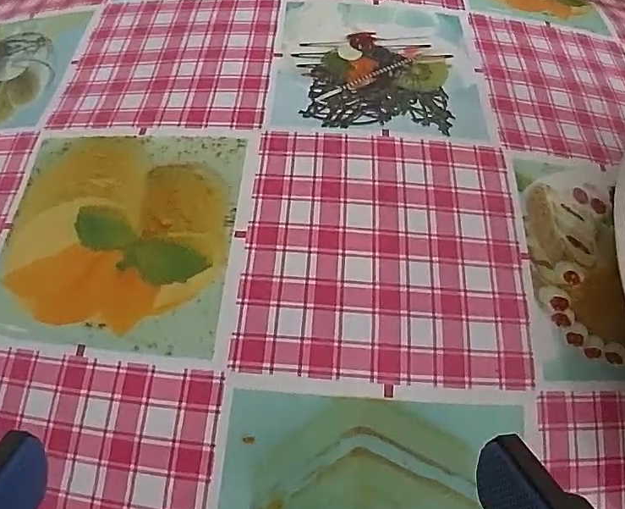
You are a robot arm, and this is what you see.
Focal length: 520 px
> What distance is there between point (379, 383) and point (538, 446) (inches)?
~2.7 in
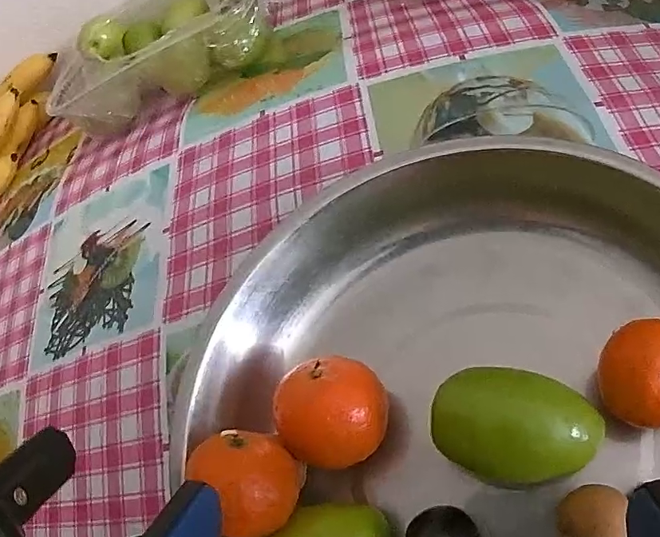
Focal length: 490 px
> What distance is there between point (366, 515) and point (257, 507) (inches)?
~1.5 in
